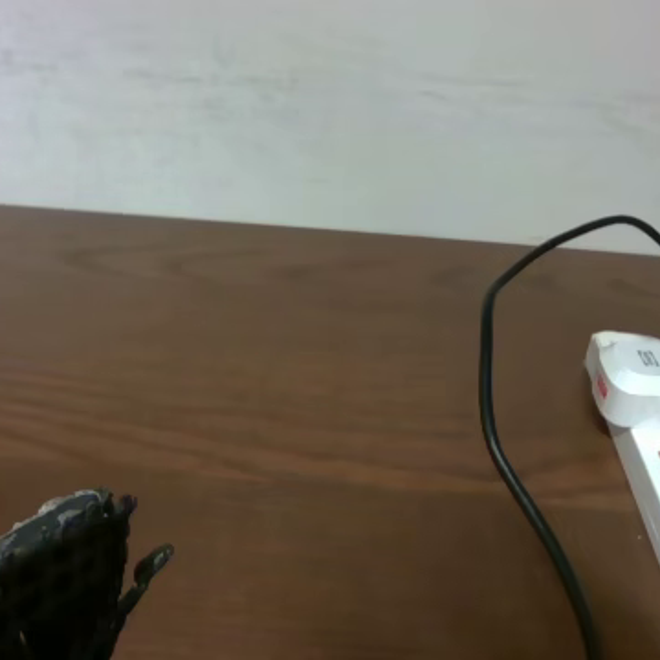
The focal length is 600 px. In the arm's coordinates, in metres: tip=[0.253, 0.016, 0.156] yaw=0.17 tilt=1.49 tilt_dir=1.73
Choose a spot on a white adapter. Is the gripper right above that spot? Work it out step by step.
White adapter: pixel (659, 393)
Going straight down, the gripper lands: below the picture
Gap right in the picture ≈ 0.140 m
Gap up in the picture ≈ 0.203 m
Picture right, in the arm's axes = (cos(yaw), sin(yaw)) = (cos(0.17), sin(0.17)) = (0.986, 0.169)
Picture up, in the arm's axes = (-sin(yaw), cos(yaw)) = (-0.169, 0.986)
Move = gap right × picture right + gap up × picture up = 0.140 × (0.986, 0.169) + 0.203 × (-0.169, 0.986) = (0.104, 0.224) m
Target = tip + move = (0.253, 0.016) + (0.104, 0.224) = (0.357, 0.240) m
Length of the move = √(0.104² + 0.224²) = 0.247 m
Lined up (within 0.02 m)? 0.247 ≥ 0.02, so no
